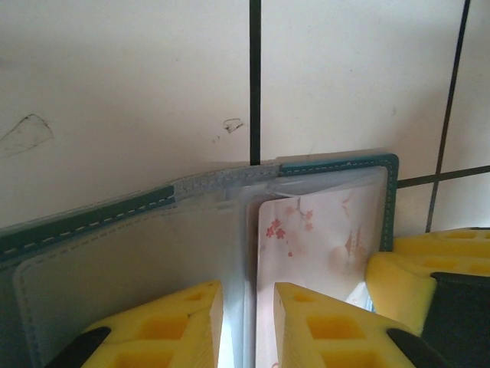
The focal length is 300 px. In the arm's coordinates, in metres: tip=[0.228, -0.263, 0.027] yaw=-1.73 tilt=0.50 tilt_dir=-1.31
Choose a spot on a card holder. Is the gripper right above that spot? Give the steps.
Card holder: pixel (99, 222)
Spot straight below the gripper: (234, 280)
Error right in the image ≈ -0.039 m
Error up in the image ≈ 0.026 m
Image right, in the arm's axes = (cos(yaw), sin(yaw)) = (cos(-1.73), sin(-1.73)) = (-0.159, -0.987)
Image up, in the arm's axes = (-sin(yaw), cos(yaw)) = (0.987, -0.159)
Move = error right * image right + error up * image up = -0.039 * (-0.159, -0.987) + 0.026 * (0.987, -0.159) = (0.032, 0.034) m
Goal = tip + move = (0.228, -0.263) + (0.032, 0.034) = (0.260, -0.229) m
Distance to move = sqrt(0.032^2 + 0.034^2) = 0.047 m
Lined up (within 0.02 m)? 0.047 >= 0.02, so no
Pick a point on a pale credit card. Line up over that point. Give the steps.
Pale credit card: pixel (325, 233)
Spot straight below the gripper: (234, 280)
Error right in the image ≈ 0.037 m
Error up in the image ≈ 0.010 m
Image right, in the arm's axes = (cos(yaw), sin(yaw)) = (cos(-1.73), sin(-1.73)) = (-0.159, -0.987)
Image up, in the arm's axes = (-sin(yaw), cos(yaw)) = (0.987, -0.159)
Move = error right * image right + error up * image up = 0.037 * (-0.159, -0.987) + 0.010 * (0.987, -0.159) = (0.004, -0.038) m
Goal = tip + move = (0.228, -0.263) + (0.004, -0.038) = (0.232, -0.301) m
Distance to move = sqrt(0.004^2 + (-0.038)^2) = 0.038 m
Lined up already (within 0.02 m)? 0.038 >= 0.02, so no
